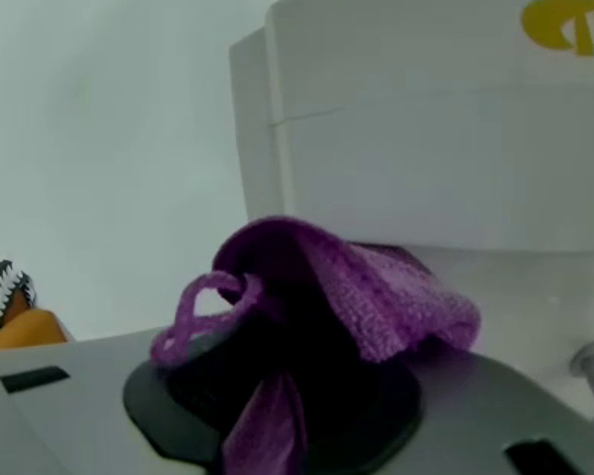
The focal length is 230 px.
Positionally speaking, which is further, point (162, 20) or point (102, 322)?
point (102, 322)

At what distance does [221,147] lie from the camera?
338mm

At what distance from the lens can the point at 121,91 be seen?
26.6cm

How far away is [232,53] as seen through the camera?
0.29 m

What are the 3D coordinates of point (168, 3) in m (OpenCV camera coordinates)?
(-0.221, -0.391, 0.229)

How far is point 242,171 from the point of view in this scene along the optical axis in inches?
14.10

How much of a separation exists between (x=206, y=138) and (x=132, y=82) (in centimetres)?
16.6

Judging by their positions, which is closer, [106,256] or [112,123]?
[112,123]

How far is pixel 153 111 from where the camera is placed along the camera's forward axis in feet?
0.96

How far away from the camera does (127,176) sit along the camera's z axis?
31.6cm

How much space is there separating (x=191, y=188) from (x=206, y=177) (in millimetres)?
32

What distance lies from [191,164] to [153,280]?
23.0cm

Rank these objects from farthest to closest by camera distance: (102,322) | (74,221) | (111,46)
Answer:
(102,322) > (74,221) > (111,46)

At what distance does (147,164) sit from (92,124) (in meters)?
0.13

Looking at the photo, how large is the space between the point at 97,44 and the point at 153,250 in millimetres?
391

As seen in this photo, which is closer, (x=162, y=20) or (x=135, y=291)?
(x=162, y=20)

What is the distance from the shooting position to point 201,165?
13.41 inches

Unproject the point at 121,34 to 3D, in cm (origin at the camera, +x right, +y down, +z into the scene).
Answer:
(-30.3, -33.6, 22.8)

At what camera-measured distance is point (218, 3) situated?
0.25 m

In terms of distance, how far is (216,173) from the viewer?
1.148ft

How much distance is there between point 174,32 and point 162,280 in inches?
17.49

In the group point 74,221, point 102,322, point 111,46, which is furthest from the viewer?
point 102,322

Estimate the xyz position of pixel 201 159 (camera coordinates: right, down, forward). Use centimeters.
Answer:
(-15.6, -12.4, 33.7)
